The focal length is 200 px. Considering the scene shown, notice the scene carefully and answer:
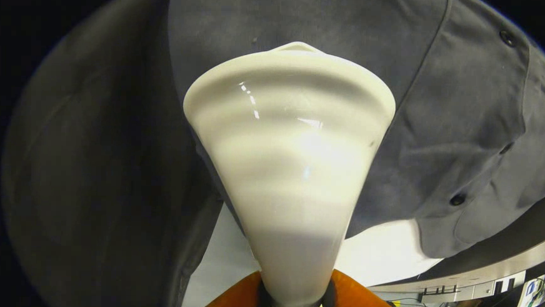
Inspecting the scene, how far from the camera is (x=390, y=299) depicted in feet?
2.375

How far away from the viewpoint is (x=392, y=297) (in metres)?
0.727

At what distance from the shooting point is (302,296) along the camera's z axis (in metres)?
0.087

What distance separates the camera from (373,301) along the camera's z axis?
68 mm

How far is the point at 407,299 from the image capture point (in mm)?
714
